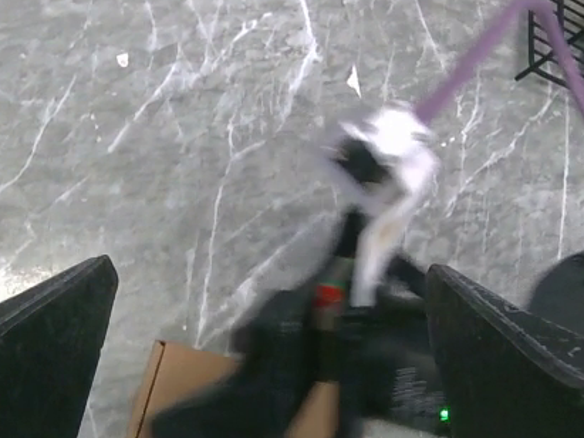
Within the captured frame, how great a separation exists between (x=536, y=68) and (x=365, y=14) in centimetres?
15.6

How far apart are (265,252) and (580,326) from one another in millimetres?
255

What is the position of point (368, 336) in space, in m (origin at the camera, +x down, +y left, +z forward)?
(0.047, -0.031, 0.223)

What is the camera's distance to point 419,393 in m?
0.219

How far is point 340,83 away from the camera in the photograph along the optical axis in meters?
0.436

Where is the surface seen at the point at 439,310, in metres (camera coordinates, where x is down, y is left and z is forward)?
(0.022, -0.036, 0.134)

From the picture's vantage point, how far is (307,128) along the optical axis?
0.419 metres

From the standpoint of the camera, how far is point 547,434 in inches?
3.07

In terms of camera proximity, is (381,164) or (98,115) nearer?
(381,164)

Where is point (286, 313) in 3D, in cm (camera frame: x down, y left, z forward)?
(3.4, 0.2, 20.1)

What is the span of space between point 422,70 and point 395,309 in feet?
0.949

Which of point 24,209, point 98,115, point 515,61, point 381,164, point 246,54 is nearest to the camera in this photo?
point 381,164

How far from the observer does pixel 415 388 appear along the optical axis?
21.9 centimetres

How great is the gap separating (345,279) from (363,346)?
0.089 ft

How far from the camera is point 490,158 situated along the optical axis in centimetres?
46.8

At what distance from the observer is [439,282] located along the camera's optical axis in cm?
13.5

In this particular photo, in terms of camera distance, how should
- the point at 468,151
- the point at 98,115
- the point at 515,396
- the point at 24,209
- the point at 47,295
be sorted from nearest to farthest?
1. the point at 515,396
2. the point at 47,295
3. the point at 24,209
4. the point at 98,115
5. the point at 468,151

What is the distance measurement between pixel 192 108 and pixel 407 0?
219 mm

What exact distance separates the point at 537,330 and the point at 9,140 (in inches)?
13.53

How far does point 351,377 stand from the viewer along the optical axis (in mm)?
221

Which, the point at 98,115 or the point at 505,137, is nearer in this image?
the point at 98,115

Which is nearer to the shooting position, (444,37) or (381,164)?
(381,164)

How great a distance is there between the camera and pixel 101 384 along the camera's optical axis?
0.337m
